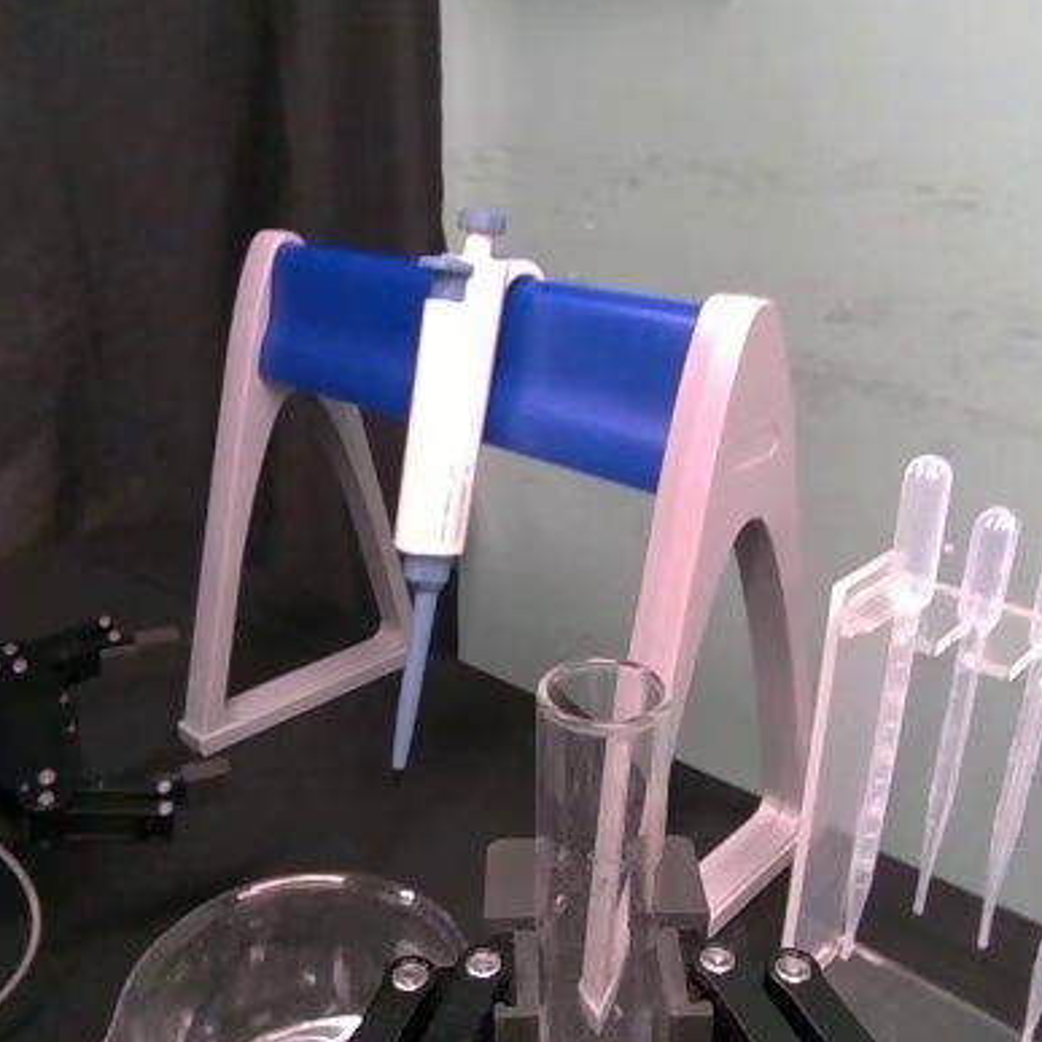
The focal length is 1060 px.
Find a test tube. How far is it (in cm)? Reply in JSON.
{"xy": [604, 752], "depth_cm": 13.5}
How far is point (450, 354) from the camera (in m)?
0.420
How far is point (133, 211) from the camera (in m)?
0.817
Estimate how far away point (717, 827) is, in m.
0.545
